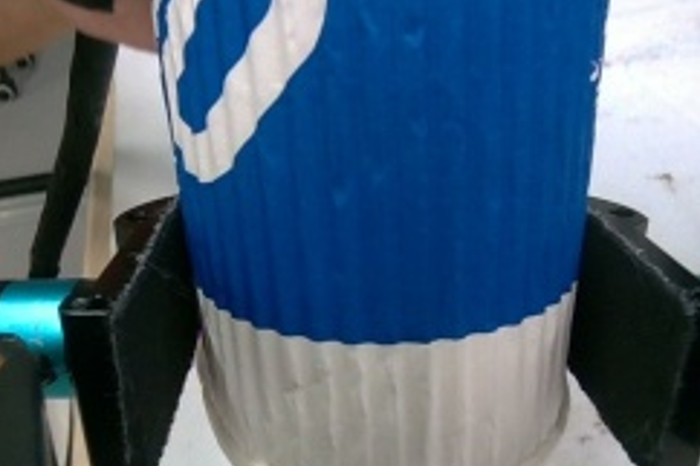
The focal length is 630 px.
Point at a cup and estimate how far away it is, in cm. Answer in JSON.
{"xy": [380, 53], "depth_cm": 6.7}
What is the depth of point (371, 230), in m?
0.076
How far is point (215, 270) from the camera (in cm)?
8.6
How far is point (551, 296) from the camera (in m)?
0.086
